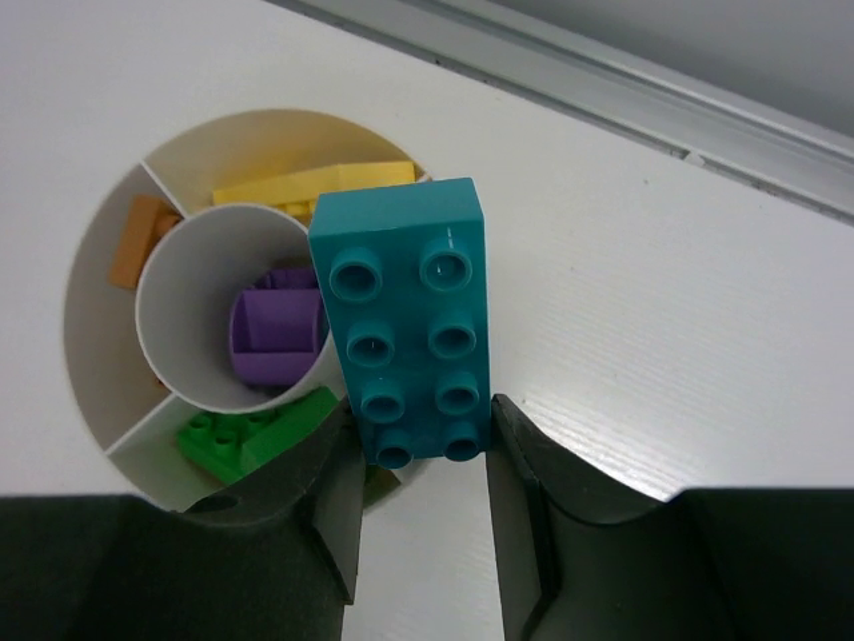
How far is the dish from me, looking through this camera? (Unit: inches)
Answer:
The dish sits about 7 inches away.
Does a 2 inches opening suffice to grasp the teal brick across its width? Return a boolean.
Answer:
true
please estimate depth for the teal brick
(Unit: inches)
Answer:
Roughly 4 inches from the viewpoint.
